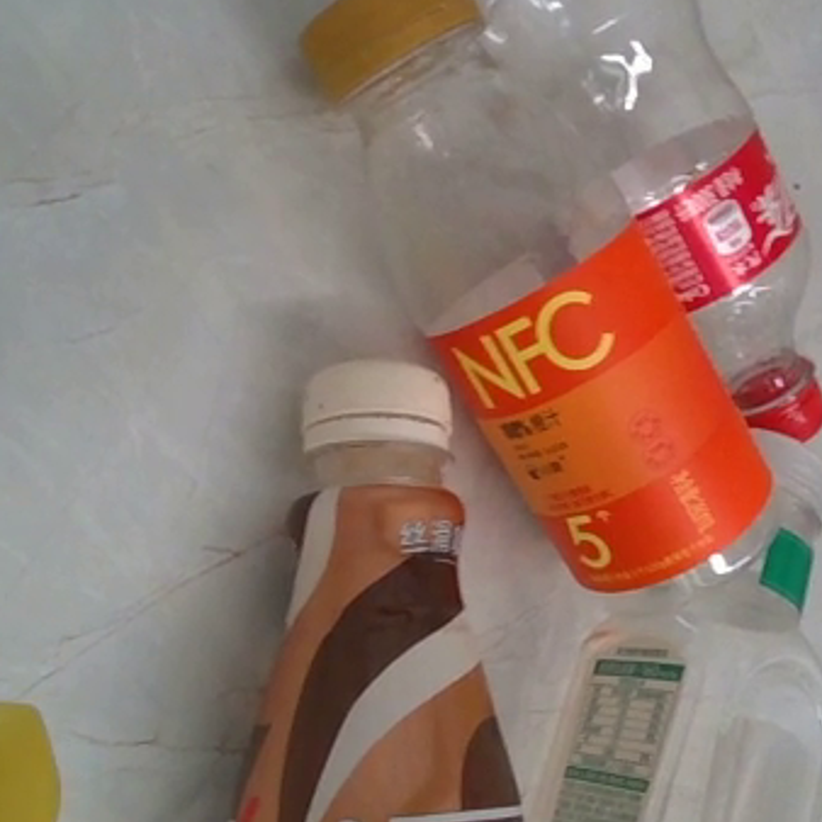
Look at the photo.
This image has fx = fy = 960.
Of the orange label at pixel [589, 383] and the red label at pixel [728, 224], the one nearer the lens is the orange label.
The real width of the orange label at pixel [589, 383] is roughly 5.3cm.
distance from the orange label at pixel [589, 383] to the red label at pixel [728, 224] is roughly 6.7cm
